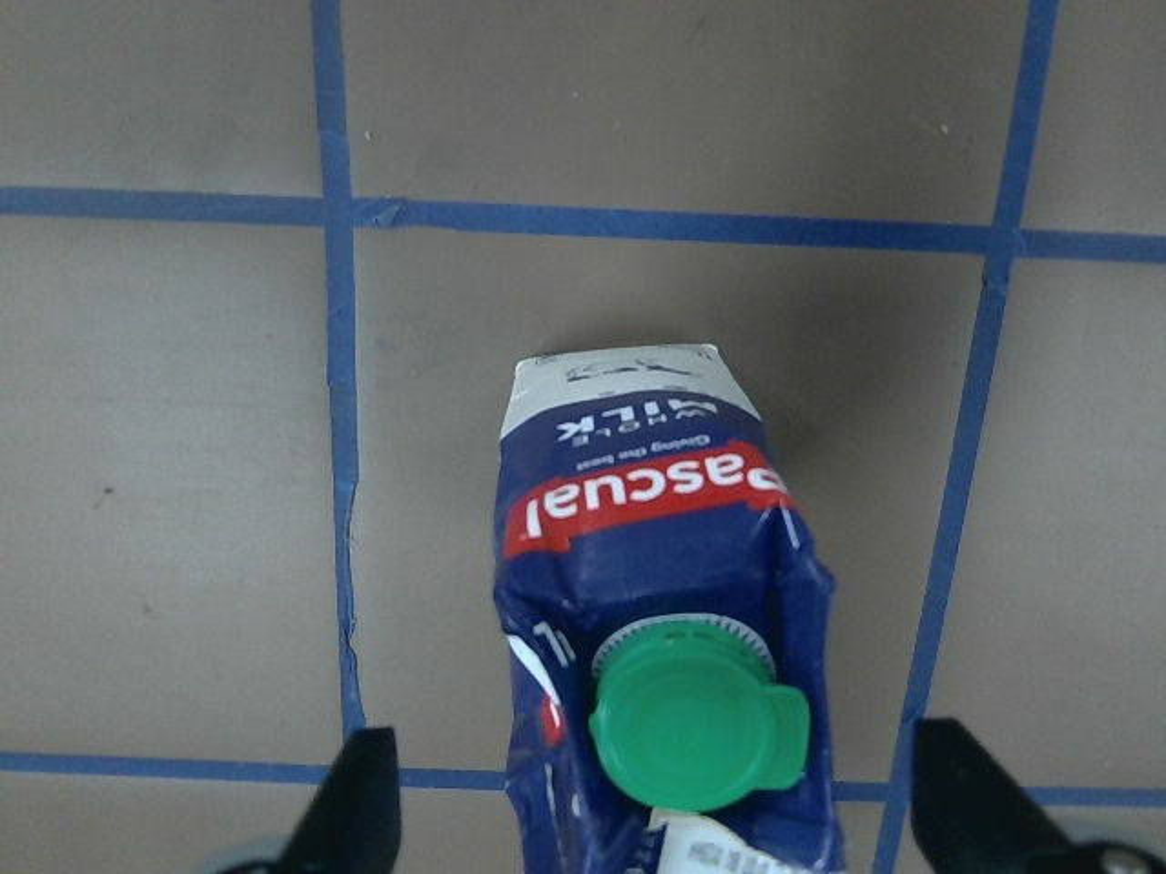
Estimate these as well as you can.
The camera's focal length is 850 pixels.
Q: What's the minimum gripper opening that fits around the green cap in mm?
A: 35
